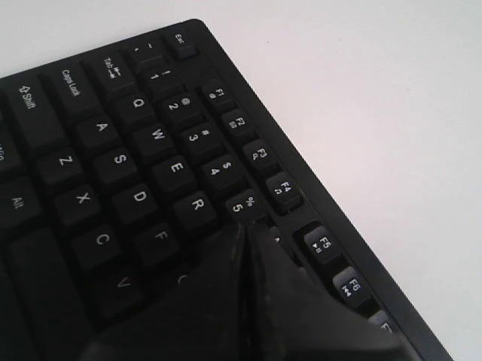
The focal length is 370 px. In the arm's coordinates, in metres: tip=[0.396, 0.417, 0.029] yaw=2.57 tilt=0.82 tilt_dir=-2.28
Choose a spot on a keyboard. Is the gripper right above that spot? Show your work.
Keyboard: at (141, 146)
Spot straight below the gripper: (232, 281)
Gap right in the image ≈ -0.042 m
Gap up in the image ≈ 0.056 m
Image right, in the arm's axes = (cos(yaw), sin(yaw)) = (cos(2.57), sin(2.57)) = (-0.841, 0.541)
Image up, in the arm's axes = (-sin(yaw), cos(yaw)) = (-0.541, -0.841)
Move = gap right × image right + gap up × image up = -0.042 × (-0.841, 0.541) + 0.056 × (-0.541, -0.841) = (0.005, -0.070) m
New position = tip + move = (0.396, 0.417) + (0.005, -0.070) = (0.401, 0.347) m
Length of the move = √(0.005² + (-0.070)²) = 0.070 m
Lined up (within 0.02 m)? 0.070 ≥ 0.02, so no
